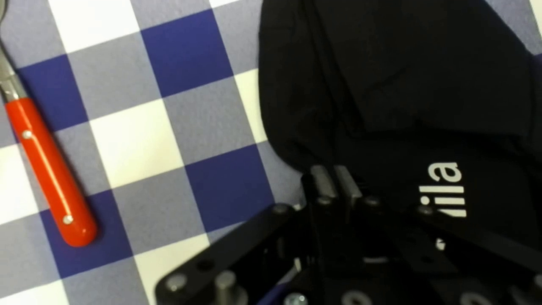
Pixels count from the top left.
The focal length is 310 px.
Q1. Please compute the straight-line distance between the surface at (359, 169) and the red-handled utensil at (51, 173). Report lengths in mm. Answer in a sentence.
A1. A straight line from the surface at (359, 169) to the red-handled utensil at (51, 173) would be 164 mm long.

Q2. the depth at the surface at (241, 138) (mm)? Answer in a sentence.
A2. The surface at (241, 138) sits 173 mm from the camera.

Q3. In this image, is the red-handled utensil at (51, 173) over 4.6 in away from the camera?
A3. yes

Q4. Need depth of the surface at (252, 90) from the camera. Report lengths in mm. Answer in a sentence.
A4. From where the picture was taken, the surface at (252, 90) is about 173 mm away.

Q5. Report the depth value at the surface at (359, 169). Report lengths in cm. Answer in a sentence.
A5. The distance from the camera to the surface at (359, 169) is 17.1 cm.

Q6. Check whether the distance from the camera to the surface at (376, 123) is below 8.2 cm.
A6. no

